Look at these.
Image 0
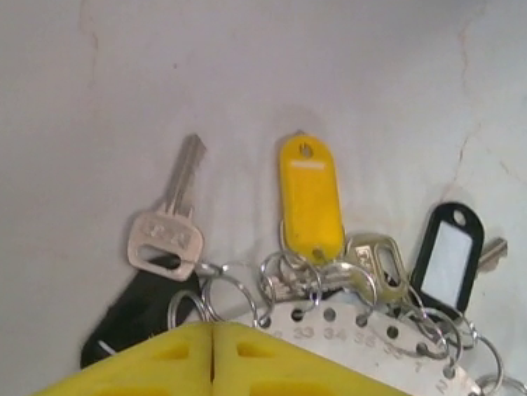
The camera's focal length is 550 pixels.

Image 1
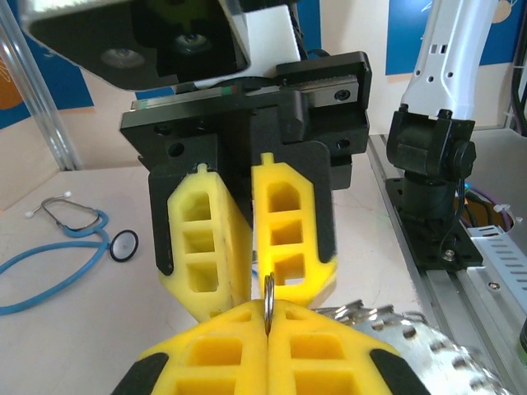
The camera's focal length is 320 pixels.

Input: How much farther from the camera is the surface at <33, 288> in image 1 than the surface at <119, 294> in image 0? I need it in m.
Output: 0.24
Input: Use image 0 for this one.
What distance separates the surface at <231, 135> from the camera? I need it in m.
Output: 0.21
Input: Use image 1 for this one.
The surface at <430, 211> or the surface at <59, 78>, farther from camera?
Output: surface at <59, 78>
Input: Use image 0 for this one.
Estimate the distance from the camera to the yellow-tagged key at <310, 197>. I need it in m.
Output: 0.20
